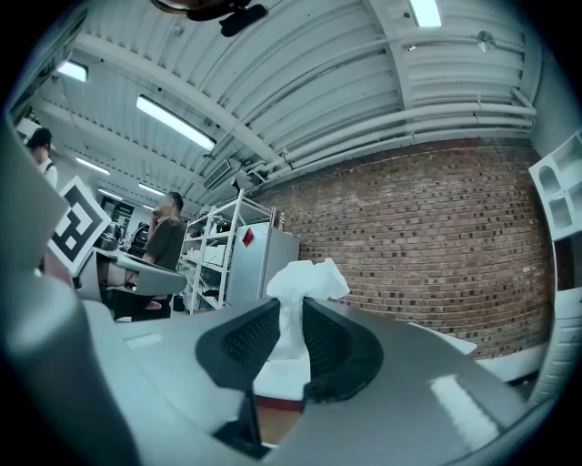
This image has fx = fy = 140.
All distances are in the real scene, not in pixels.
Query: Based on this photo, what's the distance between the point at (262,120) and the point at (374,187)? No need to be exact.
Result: 5 feet
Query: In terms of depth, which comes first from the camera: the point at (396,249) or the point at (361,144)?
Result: the point at (396,249)
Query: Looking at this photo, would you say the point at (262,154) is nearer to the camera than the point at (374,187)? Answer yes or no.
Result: no
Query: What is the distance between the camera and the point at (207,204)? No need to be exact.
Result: 13 feet
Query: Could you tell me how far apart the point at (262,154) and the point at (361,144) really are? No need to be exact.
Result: 4 feet
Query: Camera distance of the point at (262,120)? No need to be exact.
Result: 5 feet
